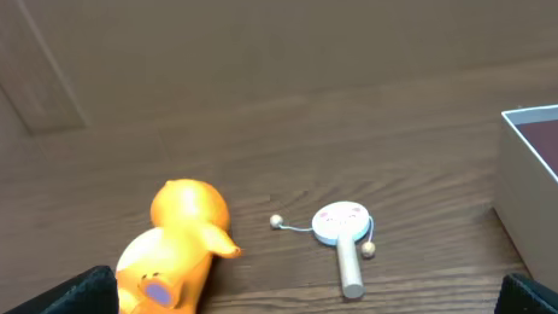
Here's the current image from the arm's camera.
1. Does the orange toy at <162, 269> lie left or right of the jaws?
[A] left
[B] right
A
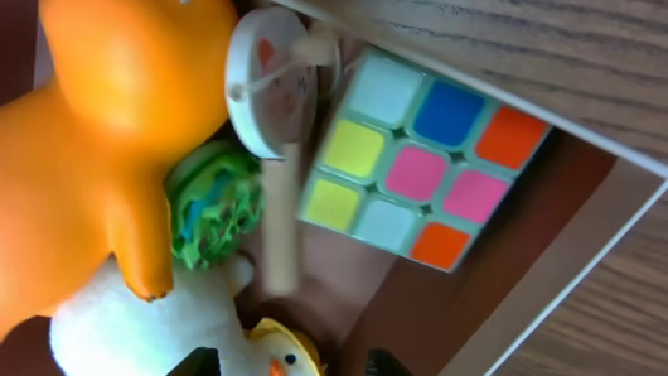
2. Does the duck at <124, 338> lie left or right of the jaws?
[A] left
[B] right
A
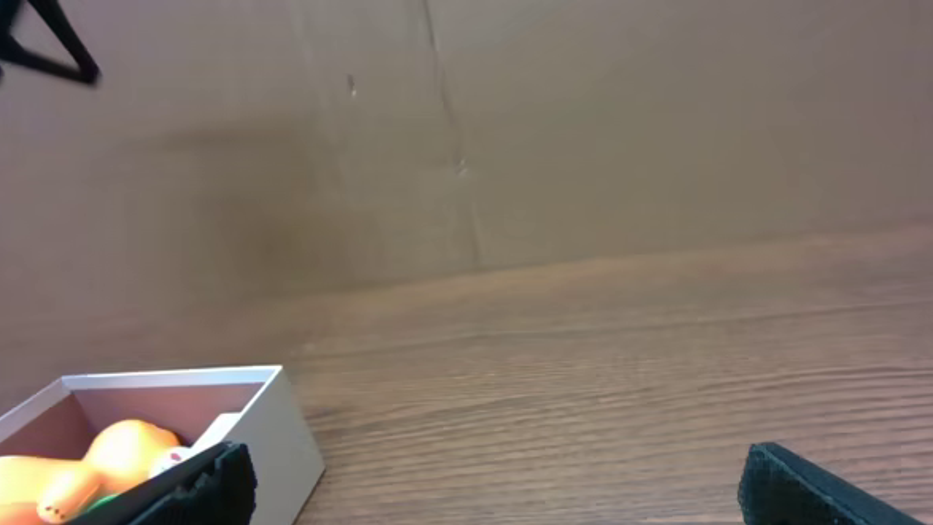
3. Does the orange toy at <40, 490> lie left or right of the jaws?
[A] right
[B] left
B
